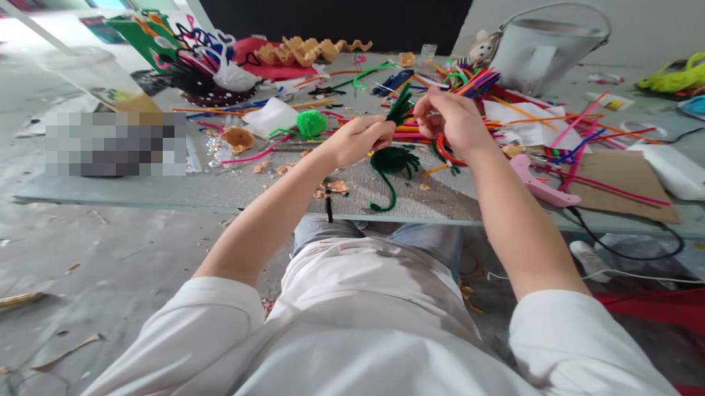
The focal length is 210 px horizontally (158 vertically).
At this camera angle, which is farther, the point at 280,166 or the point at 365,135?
the point at 280,166

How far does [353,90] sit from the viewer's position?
0.546 m

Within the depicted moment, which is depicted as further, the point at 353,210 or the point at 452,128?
the point at 353,210

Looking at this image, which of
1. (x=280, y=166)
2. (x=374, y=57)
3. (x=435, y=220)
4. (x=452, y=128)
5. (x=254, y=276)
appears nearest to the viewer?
(x=452, y=128)

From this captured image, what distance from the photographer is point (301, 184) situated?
0.263 meters

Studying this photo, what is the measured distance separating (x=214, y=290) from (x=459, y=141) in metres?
0.345

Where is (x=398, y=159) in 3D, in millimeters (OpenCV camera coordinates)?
(71, -79, 310)

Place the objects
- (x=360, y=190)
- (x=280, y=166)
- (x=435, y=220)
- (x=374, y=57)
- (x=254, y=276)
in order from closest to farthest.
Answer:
(x=254, y=276), (x=435, y=220), (x=360, y=190), (x=280, y=166), (x=374, y=57)

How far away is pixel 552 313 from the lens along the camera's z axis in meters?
0.193

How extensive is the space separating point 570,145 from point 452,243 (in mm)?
378

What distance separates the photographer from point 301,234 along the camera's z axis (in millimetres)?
585

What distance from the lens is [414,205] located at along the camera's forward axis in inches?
12.25

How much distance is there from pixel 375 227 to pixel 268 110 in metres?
0.925

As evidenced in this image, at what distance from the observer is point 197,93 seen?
0.514 metres

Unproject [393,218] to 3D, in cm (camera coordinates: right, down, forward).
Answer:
(6.1, 3.9, 29.9)

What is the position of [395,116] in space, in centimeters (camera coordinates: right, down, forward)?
(5.5, -13.6, 25.7)

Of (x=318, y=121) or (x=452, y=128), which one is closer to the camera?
(x=452, y=128)

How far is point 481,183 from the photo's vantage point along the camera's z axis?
0.261m

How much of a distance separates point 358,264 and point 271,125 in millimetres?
398

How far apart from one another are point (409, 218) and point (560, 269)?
0.617ft

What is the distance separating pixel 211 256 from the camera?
25.1cm

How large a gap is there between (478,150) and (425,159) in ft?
0.446

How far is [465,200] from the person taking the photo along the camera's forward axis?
12.48 inches
